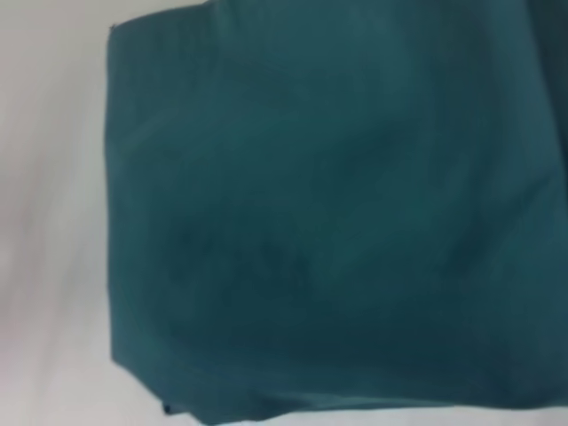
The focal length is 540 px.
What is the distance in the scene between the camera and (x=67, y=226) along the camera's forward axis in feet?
1.22

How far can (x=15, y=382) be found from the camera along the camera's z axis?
1.188 feet

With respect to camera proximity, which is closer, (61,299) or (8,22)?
(61,299)

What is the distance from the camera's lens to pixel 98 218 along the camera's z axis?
359mm

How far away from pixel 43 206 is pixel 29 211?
0.01 m

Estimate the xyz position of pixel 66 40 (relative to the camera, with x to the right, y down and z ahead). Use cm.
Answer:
(-17.2, -13.5, 41.8)

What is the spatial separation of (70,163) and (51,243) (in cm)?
5.8

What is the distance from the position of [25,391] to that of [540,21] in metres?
0.37

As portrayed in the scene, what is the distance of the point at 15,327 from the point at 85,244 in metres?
0.08

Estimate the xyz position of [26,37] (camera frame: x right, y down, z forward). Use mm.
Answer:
(-215, -146, 444)

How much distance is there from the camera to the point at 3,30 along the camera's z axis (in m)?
0.46

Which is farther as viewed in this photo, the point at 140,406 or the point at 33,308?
the point at 33,308

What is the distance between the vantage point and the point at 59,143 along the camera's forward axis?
0.40 meters

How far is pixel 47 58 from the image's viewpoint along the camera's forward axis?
42.4 cm

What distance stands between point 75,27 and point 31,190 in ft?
0.42

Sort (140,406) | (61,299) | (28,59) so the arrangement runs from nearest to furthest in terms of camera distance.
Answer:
1. (140,406)
2. (61,299)
3. (28,59)

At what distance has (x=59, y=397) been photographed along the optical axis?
0.34 meters

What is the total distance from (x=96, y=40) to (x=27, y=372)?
239mm

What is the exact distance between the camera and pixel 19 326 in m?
0.37

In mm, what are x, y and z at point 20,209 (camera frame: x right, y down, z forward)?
(-197, -5, 398)

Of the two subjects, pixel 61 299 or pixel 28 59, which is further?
pixel 28 59

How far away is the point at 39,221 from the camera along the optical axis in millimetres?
385

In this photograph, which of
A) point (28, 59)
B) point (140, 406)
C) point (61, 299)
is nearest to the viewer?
point (140, 406)
